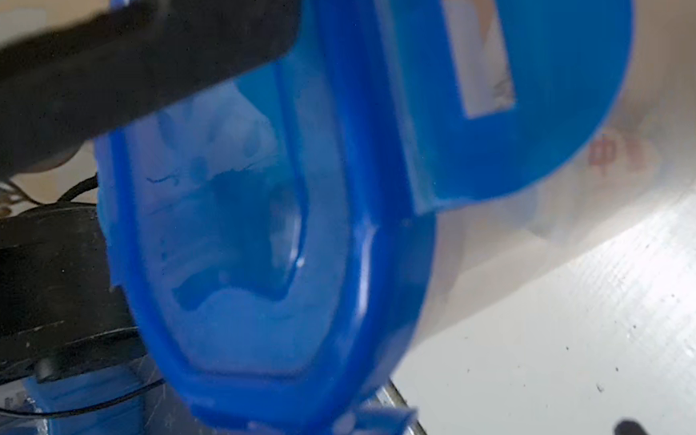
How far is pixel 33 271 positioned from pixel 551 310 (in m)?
0.262

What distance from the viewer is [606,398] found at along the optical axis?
192mm

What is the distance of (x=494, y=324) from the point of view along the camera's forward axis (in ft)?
0.756

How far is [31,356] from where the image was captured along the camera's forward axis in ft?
1.060

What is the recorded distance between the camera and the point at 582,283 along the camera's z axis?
19.3cm

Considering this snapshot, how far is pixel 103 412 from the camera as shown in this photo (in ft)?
2.046

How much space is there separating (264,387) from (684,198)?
0.457ft

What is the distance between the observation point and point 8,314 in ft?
1.039

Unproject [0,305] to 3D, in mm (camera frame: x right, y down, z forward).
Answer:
(-165, 37, 314)

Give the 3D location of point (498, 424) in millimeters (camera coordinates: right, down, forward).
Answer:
(68, 84, 237)

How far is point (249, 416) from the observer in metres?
0.097

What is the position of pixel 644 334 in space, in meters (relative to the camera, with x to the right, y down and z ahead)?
(0.104, 0.038, 0.176)

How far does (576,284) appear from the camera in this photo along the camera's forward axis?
19.4cm

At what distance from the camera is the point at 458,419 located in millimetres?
257
